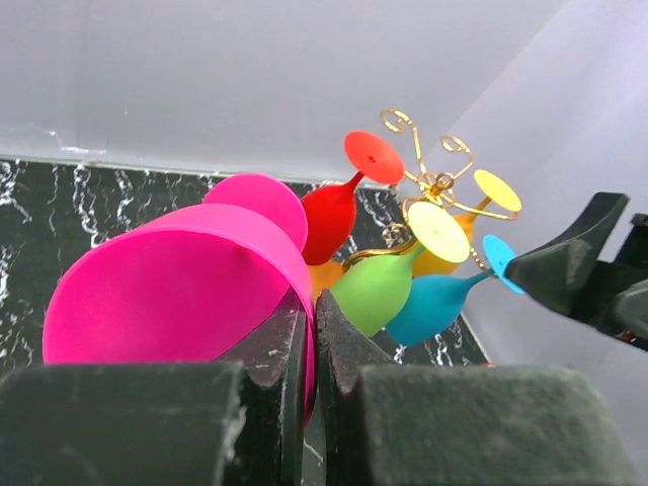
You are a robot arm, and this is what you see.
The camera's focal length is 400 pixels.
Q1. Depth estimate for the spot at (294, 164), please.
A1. The spot at (294, 164) is at a depth of 901mm.

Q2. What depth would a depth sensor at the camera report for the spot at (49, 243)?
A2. The spot at (49, 243) sits 553mm from the camera.

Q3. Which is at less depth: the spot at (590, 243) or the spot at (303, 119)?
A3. Between the spot at (590, 243) and the spot at (303, 119), the one more in the foreground is the spot at (590, 243).

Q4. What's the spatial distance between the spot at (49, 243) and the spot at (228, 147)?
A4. The real-world distance between the spot at (49, 243) and the spot at (228, 147) is approximately 366mm.

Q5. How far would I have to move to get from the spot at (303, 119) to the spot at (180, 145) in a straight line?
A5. The spot at (180, 145) lies at a distance from the spot at (303, 119) of about 246mm.

